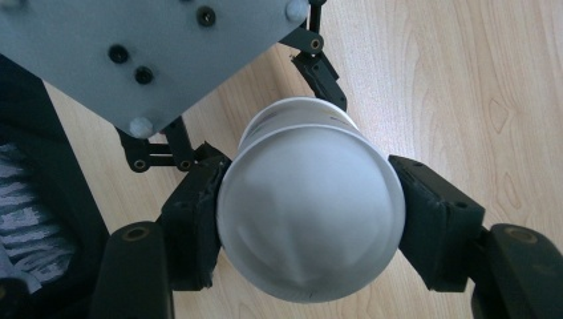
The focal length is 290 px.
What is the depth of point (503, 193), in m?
0.26
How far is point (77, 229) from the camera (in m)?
0.33
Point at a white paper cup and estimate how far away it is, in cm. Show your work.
Pixel: (311, 200)
Opposite edges: (240, 272), (368, 143)
Apparent size = sqrt((368 - 240)**2 + (272 - 143)**2) = 182 px
True size ~ 5.1 cm
Distance = focal length * true size / apparent size = 290 * 5.1 / 182 = 8.1 cm
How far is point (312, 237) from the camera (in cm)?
8.0
